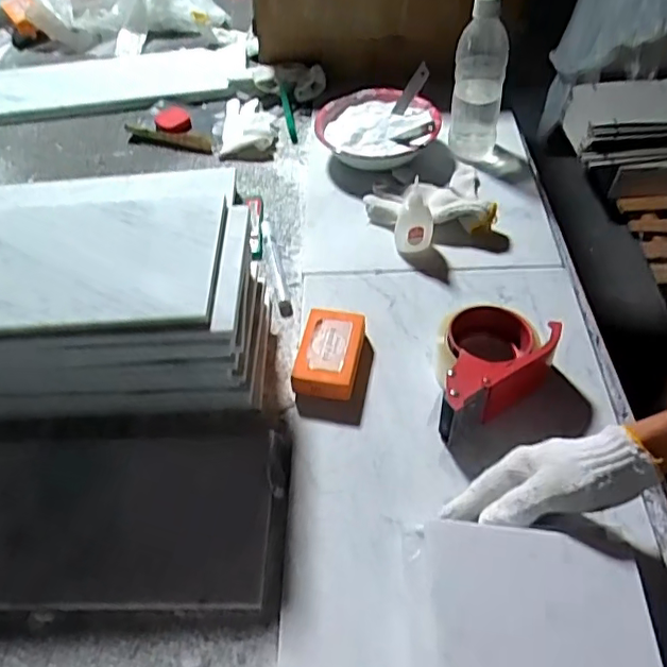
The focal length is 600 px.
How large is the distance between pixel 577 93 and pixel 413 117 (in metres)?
0.99

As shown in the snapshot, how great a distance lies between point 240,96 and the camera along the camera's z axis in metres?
1.01

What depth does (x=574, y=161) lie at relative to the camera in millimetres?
2032

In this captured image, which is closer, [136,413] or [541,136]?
[136,413]

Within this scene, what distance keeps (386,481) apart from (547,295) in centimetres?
28.6

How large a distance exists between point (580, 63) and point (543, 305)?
126.3 cm

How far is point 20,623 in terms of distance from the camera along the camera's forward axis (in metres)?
0.49

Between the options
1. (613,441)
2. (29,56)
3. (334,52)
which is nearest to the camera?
(613,441)

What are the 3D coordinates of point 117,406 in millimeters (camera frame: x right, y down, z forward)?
(-215, 72, 601)

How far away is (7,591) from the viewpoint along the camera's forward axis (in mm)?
505

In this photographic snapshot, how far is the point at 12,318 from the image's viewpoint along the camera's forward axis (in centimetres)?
48.1

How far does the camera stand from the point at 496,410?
1.889ft

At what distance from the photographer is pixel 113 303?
48.5 cm

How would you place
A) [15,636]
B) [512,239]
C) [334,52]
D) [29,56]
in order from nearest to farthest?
[15,636], [512,239], [334,52], [29,56]

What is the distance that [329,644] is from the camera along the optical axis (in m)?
0.46

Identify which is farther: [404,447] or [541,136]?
[541,136]

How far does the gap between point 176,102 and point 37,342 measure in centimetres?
64.2

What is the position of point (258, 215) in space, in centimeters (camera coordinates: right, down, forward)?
(-10.0, -15.9, 81.0)

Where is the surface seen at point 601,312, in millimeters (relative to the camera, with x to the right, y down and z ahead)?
(704, -54, 1586)

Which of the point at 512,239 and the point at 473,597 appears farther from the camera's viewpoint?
the point at 512,239

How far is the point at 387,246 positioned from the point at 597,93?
4.031ft

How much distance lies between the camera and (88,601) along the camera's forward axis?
19.56 inches

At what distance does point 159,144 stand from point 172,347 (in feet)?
1.84
